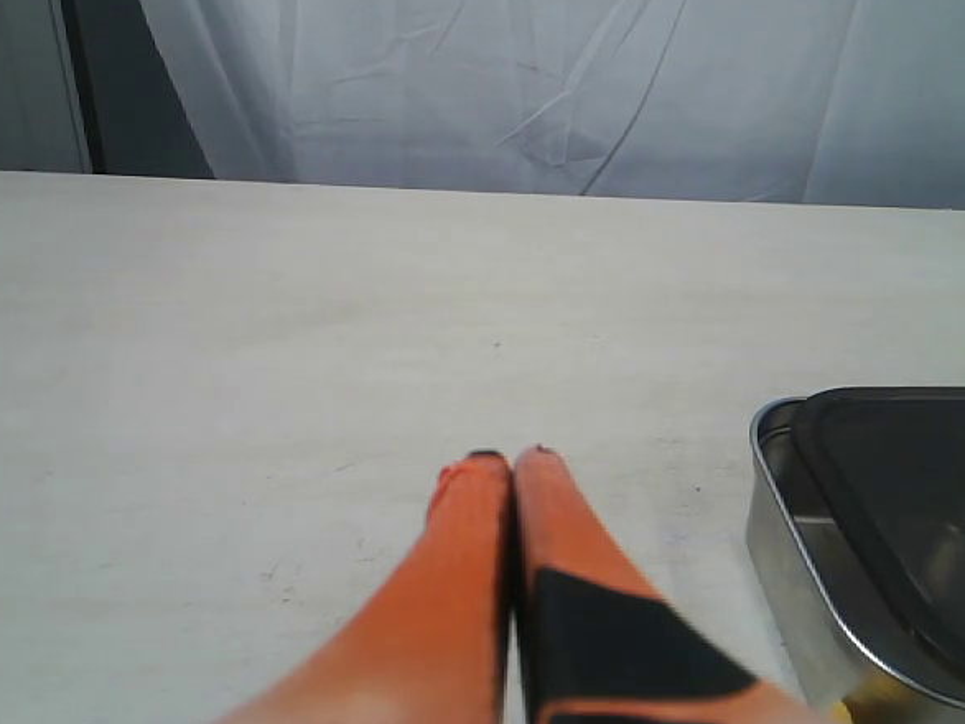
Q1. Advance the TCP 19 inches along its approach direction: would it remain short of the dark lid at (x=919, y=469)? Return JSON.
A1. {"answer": false}

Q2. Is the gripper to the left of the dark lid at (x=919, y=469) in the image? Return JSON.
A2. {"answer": true}

